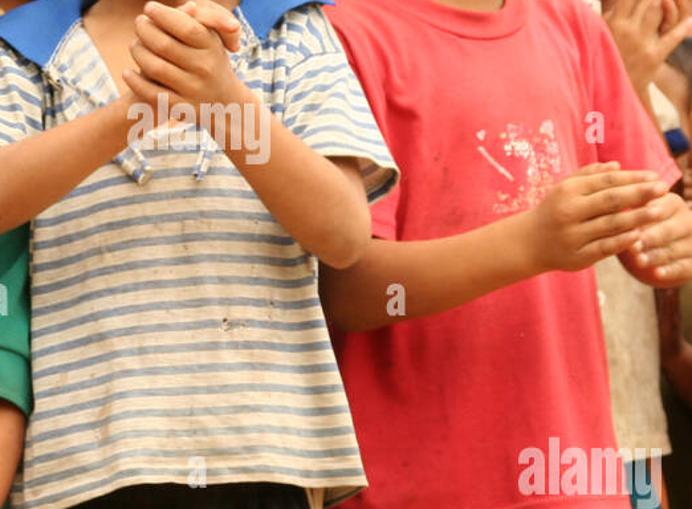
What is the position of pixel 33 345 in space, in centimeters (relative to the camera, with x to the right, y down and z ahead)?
(-39, 11, 233)

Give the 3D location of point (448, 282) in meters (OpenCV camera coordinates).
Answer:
(0.13, 0.04, 2.39)

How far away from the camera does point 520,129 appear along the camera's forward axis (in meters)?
2.58

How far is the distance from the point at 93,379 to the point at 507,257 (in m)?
0.53

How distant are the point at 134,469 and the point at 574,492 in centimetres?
63

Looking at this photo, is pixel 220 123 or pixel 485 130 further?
pixel 485 130

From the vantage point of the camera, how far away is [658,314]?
316 cm

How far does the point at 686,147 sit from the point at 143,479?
57.8 inches

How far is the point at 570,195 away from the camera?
227cm

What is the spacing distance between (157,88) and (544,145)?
692 millimetres

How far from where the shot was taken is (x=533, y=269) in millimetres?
2342

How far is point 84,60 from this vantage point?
7.74 ft

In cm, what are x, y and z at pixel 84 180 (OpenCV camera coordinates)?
(-33, -9, 230)

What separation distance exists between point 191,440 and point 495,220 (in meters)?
0.55

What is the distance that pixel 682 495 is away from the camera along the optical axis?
331cm

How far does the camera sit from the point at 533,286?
258 cm

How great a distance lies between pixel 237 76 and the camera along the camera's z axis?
2.34m

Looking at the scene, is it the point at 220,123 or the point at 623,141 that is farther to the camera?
the point at 623,141

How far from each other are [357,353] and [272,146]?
1.56ft

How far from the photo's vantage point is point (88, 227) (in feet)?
7.64

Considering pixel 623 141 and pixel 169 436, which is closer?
pixel 169 436
